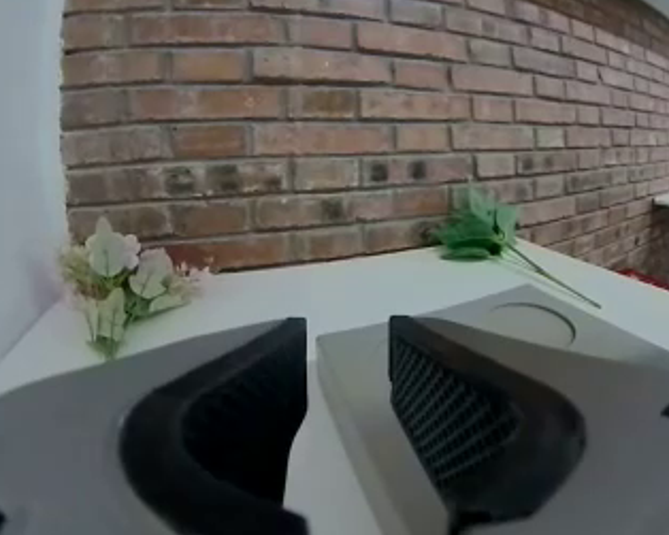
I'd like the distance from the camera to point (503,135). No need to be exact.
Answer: 0.57 meters
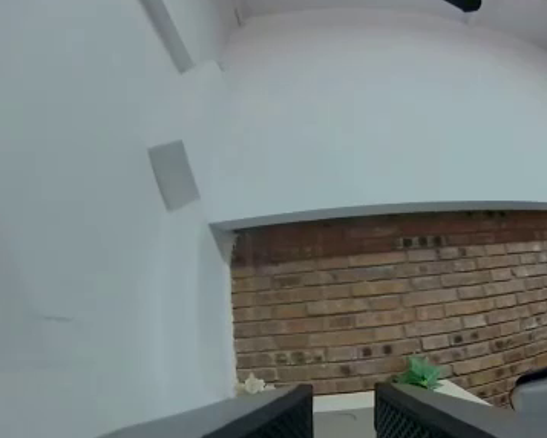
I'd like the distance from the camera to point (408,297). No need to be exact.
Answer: 0.72 meters
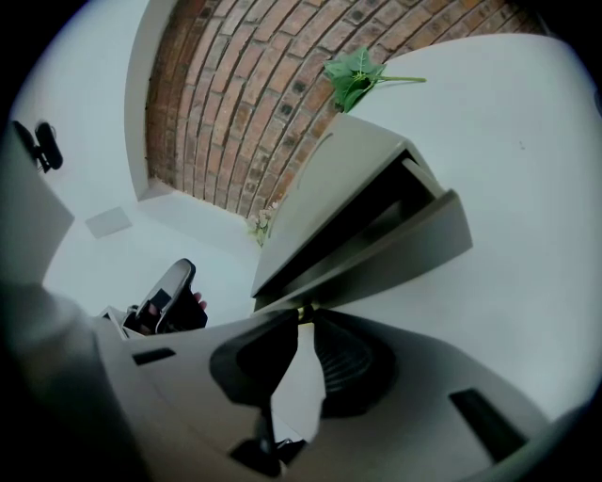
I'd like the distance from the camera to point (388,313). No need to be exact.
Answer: 0.08 meters
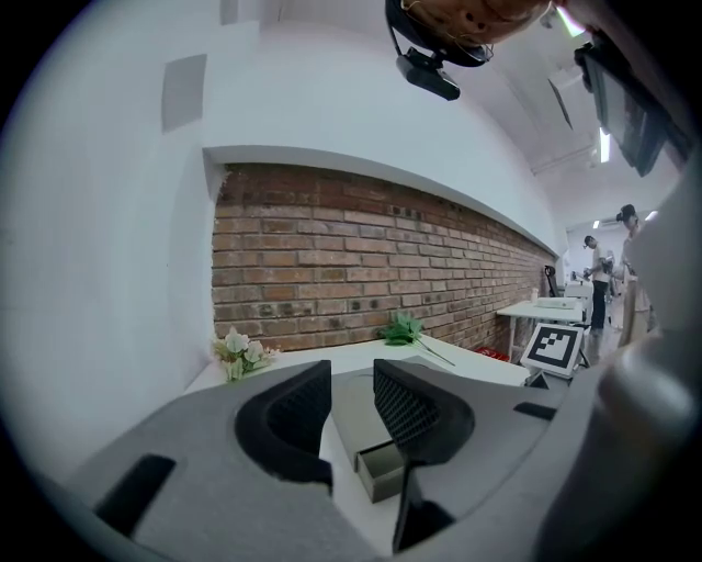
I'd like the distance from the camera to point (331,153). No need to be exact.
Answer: 0.46 meters
